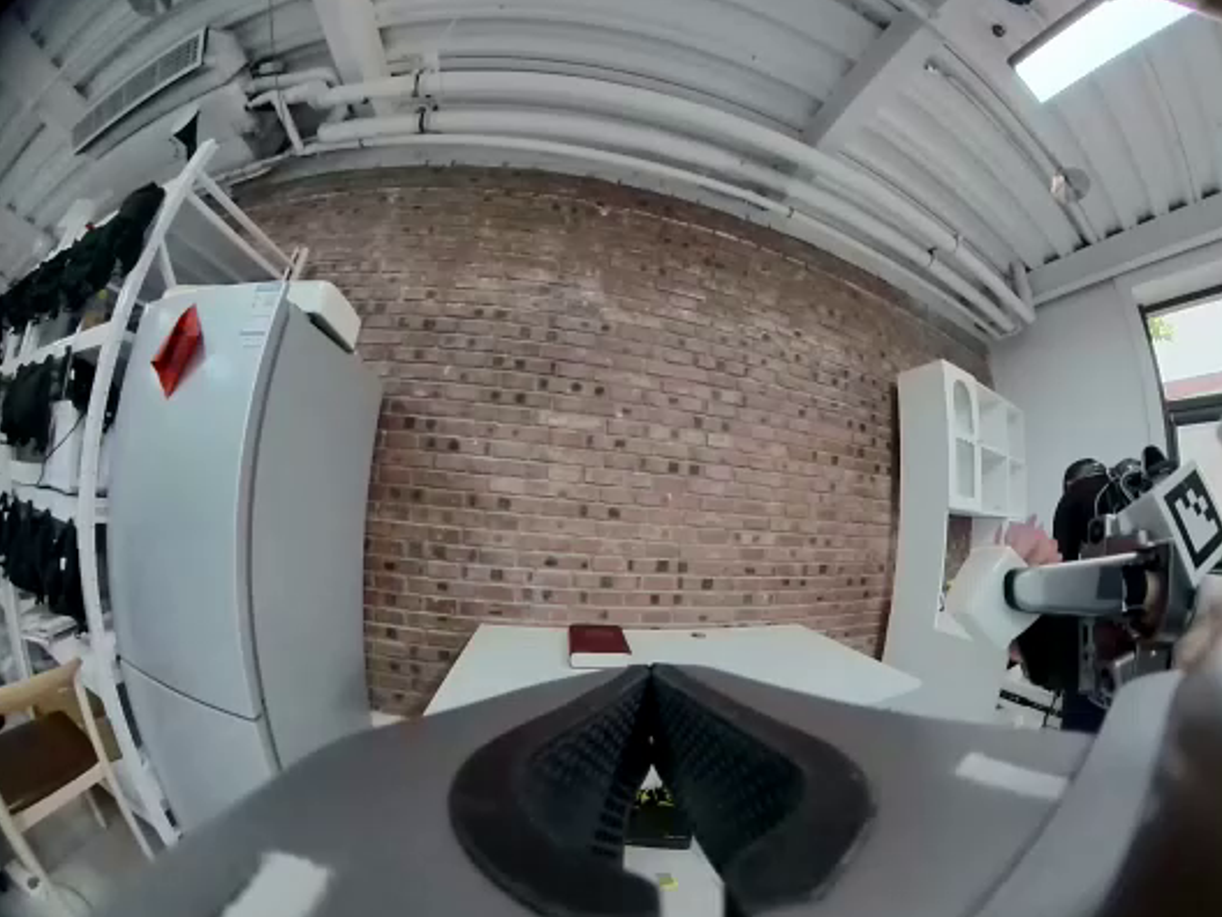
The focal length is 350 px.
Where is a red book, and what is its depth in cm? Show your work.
Location: (591, 644)
Endpoints: (570, 646), (628, 646)
Size in pixels = 628 − 570 = 58 px
Actual size ≈ 15.7 cm
Distance from the camera = focal length × actual size / size in pixels = 350 × 15.7 / 58 = 94.7 cm
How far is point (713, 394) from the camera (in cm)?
130.2
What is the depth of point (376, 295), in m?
0.962
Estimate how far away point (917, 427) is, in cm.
143.0
